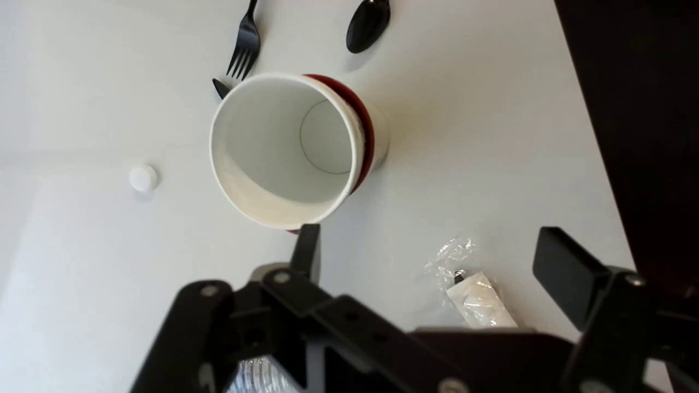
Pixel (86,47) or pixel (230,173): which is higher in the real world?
pixel (230,173)
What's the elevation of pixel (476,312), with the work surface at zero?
1.8 cm
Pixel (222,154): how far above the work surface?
14.5 cm
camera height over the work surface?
35.5 cm
